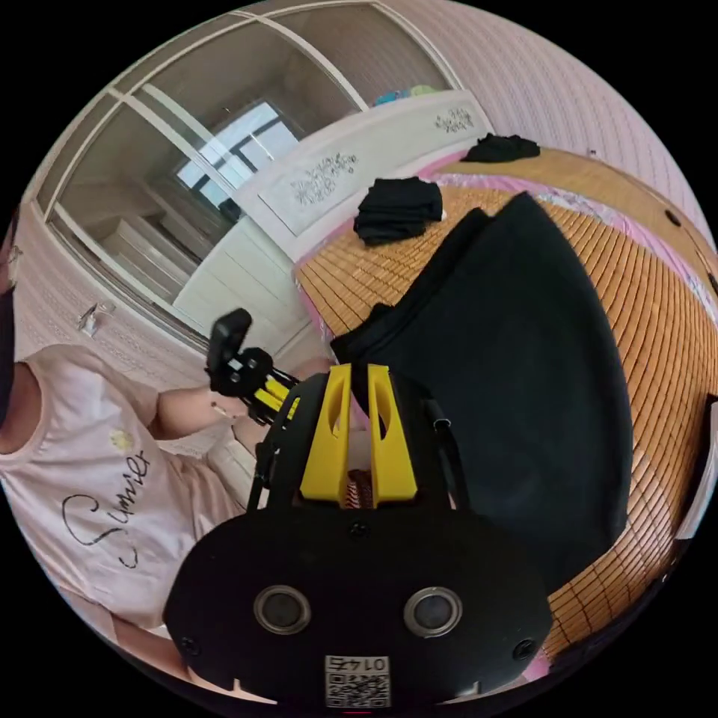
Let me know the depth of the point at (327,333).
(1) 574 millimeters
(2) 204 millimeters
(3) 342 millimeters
(1)
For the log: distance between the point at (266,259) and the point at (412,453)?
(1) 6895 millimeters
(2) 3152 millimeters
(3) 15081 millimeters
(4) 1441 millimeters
(4)
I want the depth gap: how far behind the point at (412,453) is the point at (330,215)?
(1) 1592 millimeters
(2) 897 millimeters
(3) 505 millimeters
(2)
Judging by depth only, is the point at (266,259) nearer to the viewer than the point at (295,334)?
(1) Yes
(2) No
(1)
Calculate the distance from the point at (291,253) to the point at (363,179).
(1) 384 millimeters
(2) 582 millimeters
(2)
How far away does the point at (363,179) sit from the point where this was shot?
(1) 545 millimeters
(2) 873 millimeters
(2)
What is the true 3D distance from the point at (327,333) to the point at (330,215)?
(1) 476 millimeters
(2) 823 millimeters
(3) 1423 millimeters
(2)
